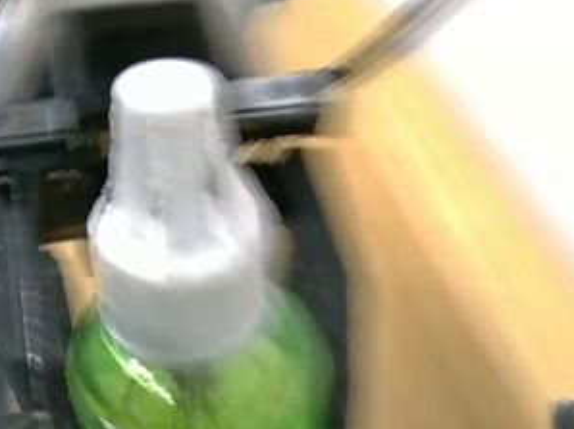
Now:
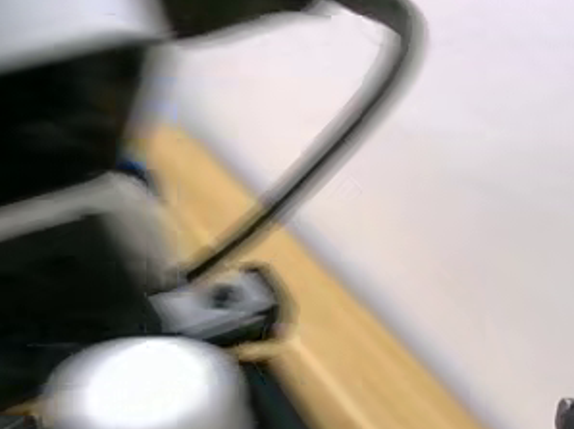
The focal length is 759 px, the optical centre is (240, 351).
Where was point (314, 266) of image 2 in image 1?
[466, 147]
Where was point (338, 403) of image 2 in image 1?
[456, 281]
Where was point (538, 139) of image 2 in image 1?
out of view
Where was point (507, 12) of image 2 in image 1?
out of view
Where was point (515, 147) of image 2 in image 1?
out of view
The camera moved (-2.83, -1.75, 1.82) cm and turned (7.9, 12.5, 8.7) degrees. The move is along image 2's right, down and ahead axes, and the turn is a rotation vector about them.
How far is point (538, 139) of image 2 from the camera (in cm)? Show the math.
Match in image 1: out of view, so can't triangulate
Estimated depth: about 29.5 cm
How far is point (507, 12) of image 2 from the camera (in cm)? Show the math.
Match in image 1: out of view, so can't triangulate
Estimated depth: about 28.8 cm
